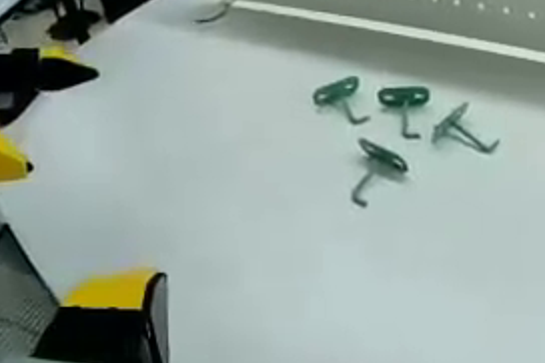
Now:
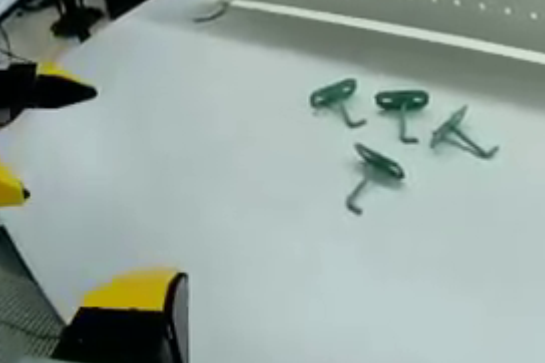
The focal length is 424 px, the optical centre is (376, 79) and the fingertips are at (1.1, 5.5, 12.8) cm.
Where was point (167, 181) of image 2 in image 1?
[169, 178]
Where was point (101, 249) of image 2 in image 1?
[101, 245]
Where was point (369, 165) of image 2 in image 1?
[373, 159]
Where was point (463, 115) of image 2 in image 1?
[464, 111]
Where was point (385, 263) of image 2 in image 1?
[390, 256]
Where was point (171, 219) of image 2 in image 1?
[173, 216]
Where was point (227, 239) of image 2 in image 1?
[229, 235]
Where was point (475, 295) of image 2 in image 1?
[480, 287]
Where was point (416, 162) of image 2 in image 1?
[419, 157]
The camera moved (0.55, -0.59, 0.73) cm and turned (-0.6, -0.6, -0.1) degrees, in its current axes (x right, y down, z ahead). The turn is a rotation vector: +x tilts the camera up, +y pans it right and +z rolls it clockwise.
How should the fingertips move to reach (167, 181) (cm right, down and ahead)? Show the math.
Match in image 1: (169, 178)
Lens distortion: too large to triangulate
Depth by eye ≈ 31.3 cm
Right of the camera ≈ -17.3 cm
Down from the camera ≈ 8.4 cm
Offset = (right, down, depth) − fingertips = (-17.3, 8.4, 31.3) − (1.1, 5.5, 12.8) = (-18.4, 2.9, 18.5) cm
Would the fingertips close on that exact spot? no
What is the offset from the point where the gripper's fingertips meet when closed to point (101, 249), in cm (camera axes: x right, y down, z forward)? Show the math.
Match in image 1: (101, 245)
Lens distortion: too large to triangulate
Depth by eye ≈ 25.6 cm
Right of the camera ≈ -21.1 cm
Down from the camera ≈ 13.0 cm
Offset = (right, down, depth) − fingertips = (-21.1, 13.0, 25.6) − (1.1, 5.5, 12.8) = (-22.2, 7.5, 12.8) cm
Would the fingertips close on that exact spot? no
